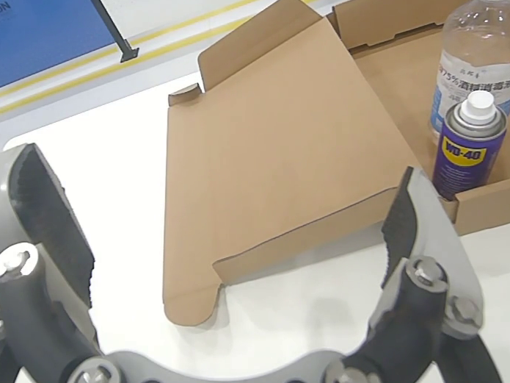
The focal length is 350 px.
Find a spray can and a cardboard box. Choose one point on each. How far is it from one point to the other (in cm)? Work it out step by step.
Spray can: pixel (473, 126), depth ≈ 25.5 cm
Cardboard box: pixel (290, 154), depth ≈ 37.2 cm
Gap in the image plane ≈ 11.5 cm
Depth gap = 37.2 − 25.5 = 11.7 cm
Total distance = √(gap in the image plane² + depth gap²) = √(11.5² + 11.7²) = 16.4 cm
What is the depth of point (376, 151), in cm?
31.8
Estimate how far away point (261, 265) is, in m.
0.30
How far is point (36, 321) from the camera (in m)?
0.07
